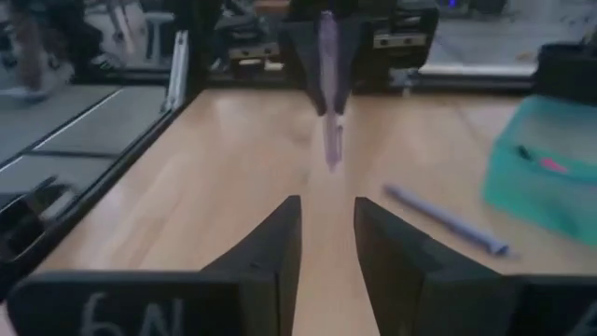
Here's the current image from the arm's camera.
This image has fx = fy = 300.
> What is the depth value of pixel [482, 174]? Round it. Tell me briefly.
Pixel [482, 174] is at a depth of 38 centimetres.
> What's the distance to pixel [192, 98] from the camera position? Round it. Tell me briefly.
Pixel [192, 98] sits 58 centimetres from the camera.
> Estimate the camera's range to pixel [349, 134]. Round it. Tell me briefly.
Measured from the camera, pixel [349, 134] is 47 centimetres away.
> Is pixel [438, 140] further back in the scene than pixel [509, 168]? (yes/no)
yes
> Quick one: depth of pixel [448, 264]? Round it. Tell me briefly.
The z-distance from the camera to pixel [448, 264] is 6 centimetres.
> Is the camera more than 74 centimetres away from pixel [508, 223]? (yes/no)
no
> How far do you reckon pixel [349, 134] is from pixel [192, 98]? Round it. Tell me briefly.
The vector from pixel [349, 134] to pixel [192, 98] has a length of 32 centimetres.
